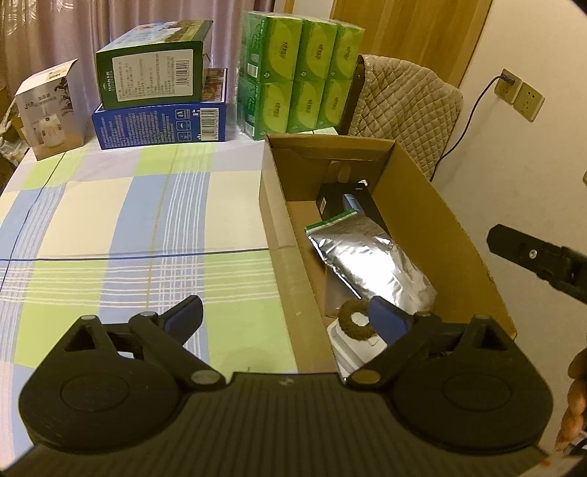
1. In terms of distance from the camera, does the carton at (433, 206) exceed the surface at (358, 116)? Return a boolean.
false
2. What is the distance between the camera and the surface at (101, 241)? I need it in inches.
13.7
3. What's the distance to the foil pouch at (371, 261) from the camera position? I need it in inches.
12.2
4. As seen in the photo, which lies farther from the camera: the surface at (386, 98) or the checked cloth at (128, 220)?
surface at (386, 98)
5. Relative to the camera, is the surface at (448, 169) nearer than the surface at (431, 196)? Return a boolean.
false
6. distance from the checked cloth at (128, 220) to the surface at (135, 291)? I need it in inches.
5.0
